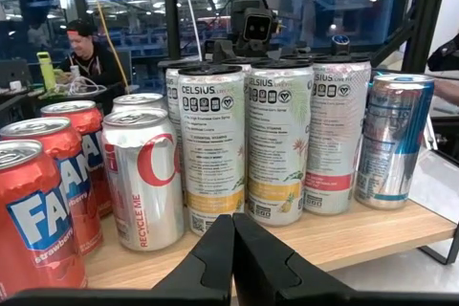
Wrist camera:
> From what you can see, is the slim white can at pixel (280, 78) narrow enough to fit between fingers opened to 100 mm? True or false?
true
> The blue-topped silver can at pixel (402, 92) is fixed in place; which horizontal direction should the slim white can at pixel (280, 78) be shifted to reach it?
right
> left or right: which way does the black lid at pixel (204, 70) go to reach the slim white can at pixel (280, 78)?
right
